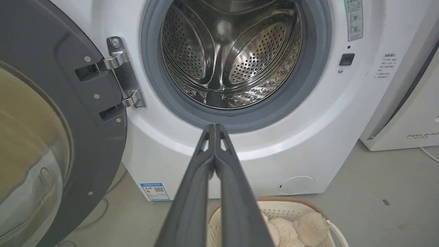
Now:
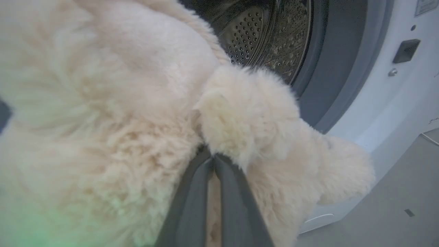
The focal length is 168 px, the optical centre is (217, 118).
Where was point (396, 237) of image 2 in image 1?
[355, 203]
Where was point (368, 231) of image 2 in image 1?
[334, 195]
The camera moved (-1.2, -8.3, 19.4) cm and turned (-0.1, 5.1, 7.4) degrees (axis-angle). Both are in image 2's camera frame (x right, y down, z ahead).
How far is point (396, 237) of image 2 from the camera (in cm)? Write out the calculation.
Match in image 1: (355, 203)
Lens distortion: too large to triangulate
Depth ~ 39.5 cm
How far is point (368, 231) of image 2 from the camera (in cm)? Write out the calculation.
Match in image 1: (334, 195)
Lens distortion: too large to triangulate
Depth ~ 41.9 cm
